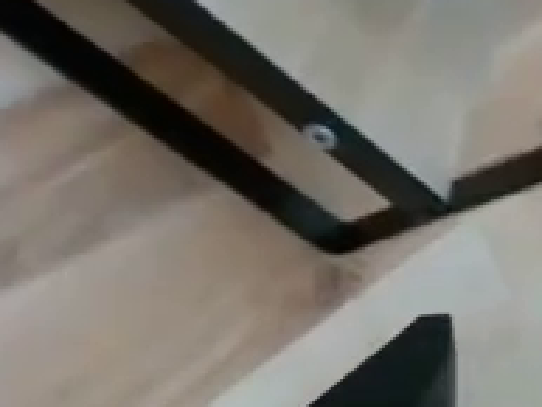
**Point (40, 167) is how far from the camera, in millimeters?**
Looks like 209 mm.

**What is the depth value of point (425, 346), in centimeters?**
I'd estimate 9.4 cm.

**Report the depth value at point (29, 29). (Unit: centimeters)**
I'd say 21.6 cm.

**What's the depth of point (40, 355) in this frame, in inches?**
Roughly 7.8 in from the viewpoint.

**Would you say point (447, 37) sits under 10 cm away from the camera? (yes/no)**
No

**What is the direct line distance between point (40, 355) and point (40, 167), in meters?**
Around 0.040 m.

